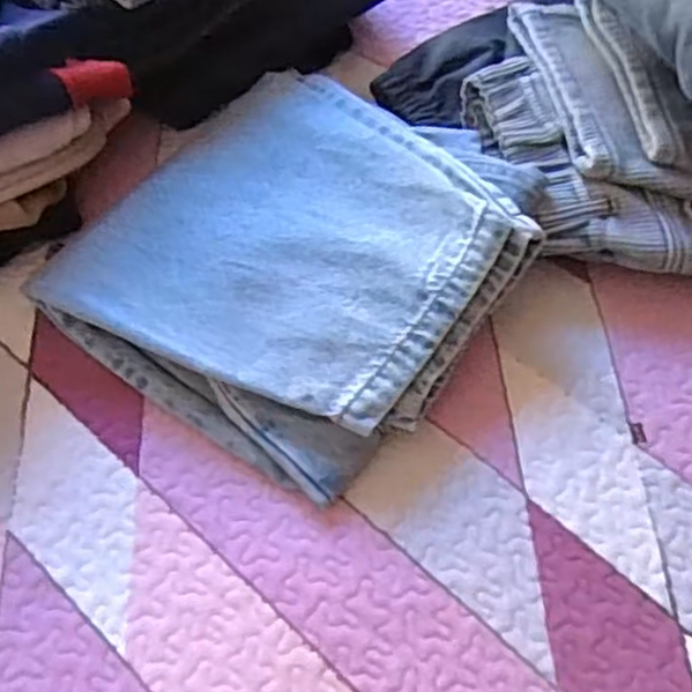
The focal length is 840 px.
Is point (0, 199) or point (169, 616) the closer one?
point (169, 616)

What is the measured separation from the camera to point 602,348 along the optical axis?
536mm

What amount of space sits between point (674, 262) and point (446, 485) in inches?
7.94

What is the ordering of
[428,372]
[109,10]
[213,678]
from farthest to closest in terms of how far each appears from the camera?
1. [109,10]
2. [428,372]
3. [213,678]

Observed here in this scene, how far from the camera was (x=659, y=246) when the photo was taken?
0.521 m

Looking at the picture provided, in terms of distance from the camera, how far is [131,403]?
1.669ft

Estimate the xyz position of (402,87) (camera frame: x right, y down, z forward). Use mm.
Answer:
(42, -193, 622)

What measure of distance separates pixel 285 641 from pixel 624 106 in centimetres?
40.0

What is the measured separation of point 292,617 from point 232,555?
4.8 centimetres

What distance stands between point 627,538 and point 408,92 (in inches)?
13.80

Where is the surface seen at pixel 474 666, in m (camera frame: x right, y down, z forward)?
(0.066, 0.165, 0.435)

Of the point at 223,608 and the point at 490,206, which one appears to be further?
the point at 490,206

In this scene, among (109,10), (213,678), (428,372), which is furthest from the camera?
(109,10)

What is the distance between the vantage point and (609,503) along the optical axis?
483mm

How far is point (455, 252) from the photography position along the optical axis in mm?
487

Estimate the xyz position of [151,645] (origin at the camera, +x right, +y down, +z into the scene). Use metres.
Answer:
(-0.101, 0.155, 0.435)

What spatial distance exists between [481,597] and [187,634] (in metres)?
0.156

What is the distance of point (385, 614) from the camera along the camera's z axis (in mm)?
445

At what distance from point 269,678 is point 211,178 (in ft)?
1.010

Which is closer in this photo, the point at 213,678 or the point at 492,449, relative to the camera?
the point at 213,678

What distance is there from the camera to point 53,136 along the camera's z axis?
52.3 centimetres

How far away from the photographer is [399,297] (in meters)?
0.483

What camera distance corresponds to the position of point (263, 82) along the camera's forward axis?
0.610 m
